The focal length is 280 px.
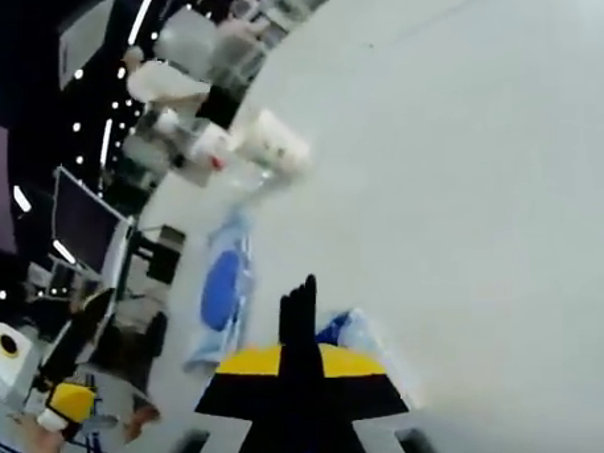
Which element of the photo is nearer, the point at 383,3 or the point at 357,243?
the point at 357,243

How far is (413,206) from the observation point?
0.608 feet

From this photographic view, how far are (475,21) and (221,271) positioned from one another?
42.4 cm

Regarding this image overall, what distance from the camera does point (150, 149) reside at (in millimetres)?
4871

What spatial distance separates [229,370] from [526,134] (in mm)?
204

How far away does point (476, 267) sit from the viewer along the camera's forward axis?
0.13 m

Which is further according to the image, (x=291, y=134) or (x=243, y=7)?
(x=243, y=7)

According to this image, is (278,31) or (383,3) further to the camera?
(278,31)

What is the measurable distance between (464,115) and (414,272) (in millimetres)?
126

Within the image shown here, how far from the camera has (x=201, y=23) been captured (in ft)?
12.94

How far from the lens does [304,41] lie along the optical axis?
62.3 cm

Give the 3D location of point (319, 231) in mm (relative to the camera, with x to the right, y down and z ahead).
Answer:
(16, 5, 255)

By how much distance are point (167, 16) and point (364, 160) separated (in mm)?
5797

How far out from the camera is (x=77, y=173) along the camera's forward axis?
12.870 feet

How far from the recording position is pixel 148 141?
485.5 cm

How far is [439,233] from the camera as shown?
161 millimetres

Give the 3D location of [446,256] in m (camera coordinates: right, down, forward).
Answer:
(0.086, 0.018, 0.151)

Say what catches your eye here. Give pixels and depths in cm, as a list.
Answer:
- white pouch (221, 289): 32.9 cm
